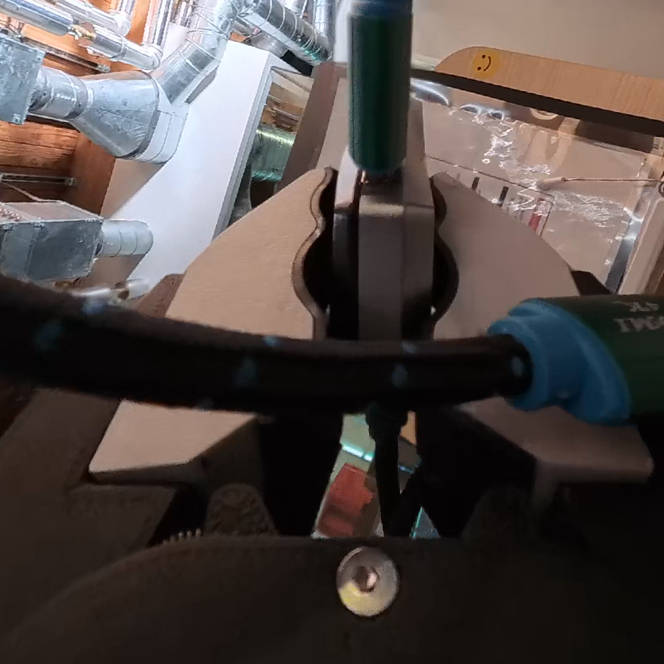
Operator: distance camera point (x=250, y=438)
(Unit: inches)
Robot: 2.9
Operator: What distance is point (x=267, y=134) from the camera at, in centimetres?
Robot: 394.6
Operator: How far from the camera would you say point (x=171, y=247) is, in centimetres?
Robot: 312.0
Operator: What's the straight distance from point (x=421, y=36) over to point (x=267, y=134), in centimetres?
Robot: 143.2
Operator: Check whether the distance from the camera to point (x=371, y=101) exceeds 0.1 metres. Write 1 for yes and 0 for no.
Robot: 0
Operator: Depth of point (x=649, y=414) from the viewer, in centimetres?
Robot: 6.4
